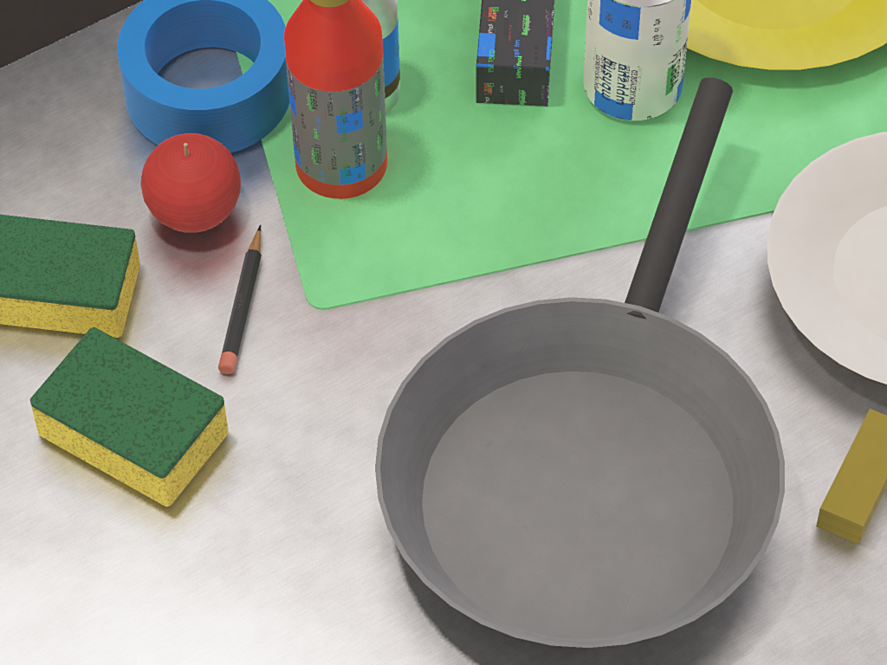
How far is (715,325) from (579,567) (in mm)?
197

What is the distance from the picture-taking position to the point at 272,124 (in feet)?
5.753

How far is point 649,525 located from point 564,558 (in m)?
0.056

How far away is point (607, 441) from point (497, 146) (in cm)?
23.8

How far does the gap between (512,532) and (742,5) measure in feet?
1.450

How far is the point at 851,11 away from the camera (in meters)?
1.804

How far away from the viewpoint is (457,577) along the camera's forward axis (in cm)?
156.5

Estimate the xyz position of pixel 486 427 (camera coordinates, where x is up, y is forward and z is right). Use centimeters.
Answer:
(-5.8, 162.4, 2.6)

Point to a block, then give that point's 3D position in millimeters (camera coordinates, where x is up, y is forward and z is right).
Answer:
(857,482), at (-89, 1579, 246)

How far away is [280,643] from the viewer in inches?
60.86

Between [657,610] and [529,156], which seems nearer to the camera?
[657,610]

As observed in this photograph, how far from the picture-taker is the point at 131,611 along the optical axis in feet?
5.113

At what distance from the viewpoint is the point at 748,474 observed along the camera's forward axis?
5.199 ft

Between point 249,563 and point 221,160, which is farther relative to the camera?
point 221,160

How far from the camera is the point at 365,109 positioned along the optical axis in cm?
166.0

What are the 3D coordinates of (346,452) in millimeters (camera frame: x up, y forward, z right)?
(-73, 1619, -59)

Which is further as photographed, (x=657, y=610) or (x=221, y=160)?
(x=221, y=160)

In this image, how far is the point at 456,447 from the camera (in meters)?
1.616
